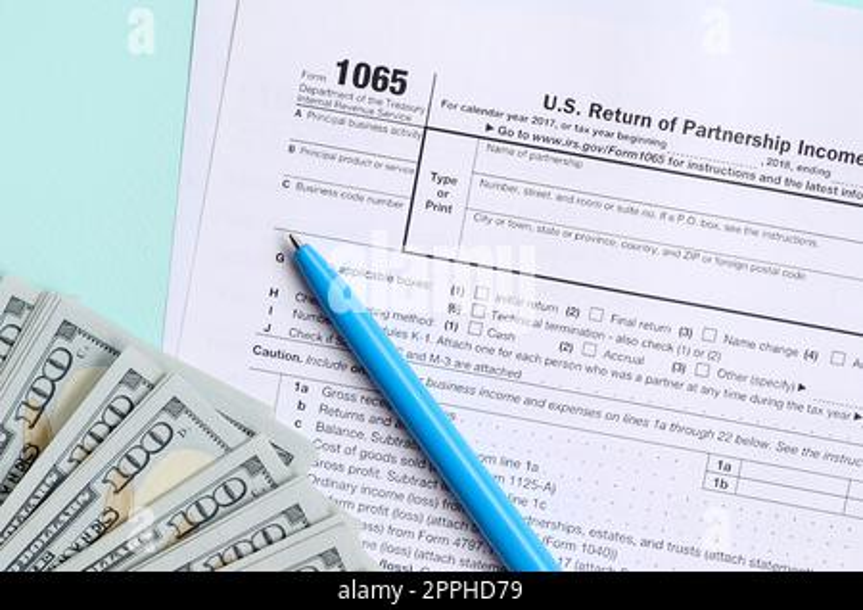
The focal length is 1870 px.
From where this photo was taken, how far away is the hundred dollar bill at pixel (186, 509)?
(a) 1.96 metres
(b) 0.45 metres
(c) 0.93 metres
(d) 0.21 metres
b
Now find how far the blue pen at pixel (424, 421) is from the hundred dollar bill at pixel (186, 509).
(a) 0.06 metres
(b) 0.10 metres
a
